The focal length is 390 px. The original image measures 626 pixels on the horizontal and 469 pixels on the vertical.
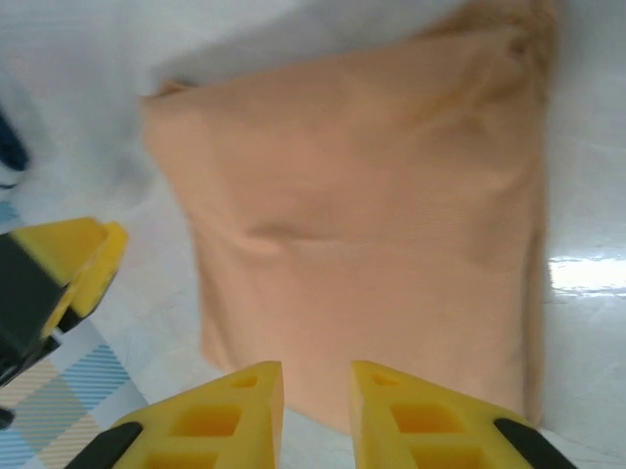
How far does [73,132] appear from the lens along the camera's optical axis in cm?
31.9

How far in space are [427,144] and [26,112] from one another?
1.290 ft

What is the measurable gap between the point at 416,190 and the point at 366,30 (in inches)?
2.31

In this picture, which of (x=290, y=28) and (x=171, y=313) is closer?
(x=290, y=28)

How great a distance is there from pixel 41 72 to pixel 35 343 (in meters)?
0.232

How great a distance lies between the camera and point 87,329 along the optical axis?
68.3 cm

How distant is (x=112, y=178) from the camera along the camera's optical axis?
12.41 inches

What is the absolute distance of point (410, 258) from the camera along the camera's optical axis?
0.512 feet

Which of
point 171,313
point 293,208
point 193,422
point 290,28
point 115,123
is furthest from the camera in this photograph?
point 171,313

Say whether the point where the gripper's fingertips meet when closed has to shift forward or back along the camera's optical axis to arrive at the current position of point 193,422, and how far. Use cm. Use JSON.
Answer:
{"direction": "back", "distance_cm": 2.3}

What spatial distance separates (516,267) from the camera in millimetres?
137

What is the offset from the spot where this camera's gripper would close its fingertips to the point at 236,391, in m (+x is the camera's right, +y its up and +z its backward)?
(-0.016, 0.005, 0.019)

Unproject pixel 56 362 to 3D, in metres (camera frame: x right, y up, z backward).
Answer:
(-0.427, -0.216, -0.645)

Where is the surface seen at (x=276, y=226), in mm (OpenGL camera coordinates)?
(-15, 4, -183)

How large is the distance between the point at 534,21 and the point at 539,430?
0.560 feet

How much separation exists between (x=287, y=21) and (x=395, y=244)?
0.099 metres

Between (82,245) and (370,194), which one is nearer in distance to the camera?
(370,194)

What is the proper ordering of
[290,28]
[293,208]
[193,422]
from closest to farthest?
[193,422]
[290,28]
[293,208]

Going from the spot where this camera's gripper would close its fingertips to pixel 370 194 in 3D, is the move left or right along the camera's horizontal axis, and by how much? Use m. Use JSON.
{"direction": "right", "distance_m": 0.023}

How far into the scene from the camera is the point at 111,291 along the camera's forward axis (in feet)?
1.578

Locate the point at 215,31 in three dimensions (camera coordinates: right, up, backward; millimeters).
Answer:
(-42, 93, -174)

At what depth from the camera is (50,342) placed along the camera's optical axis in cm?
22.3

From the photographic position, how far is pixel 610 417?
0.494ft

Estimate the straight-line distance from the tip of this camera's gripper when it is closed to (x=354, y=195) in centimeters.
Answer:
8.2

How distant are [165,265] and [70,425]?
512 millimetres

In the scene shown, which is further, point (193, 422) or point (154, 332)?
point (154, 332)

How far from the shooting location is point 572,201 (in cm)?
12.1
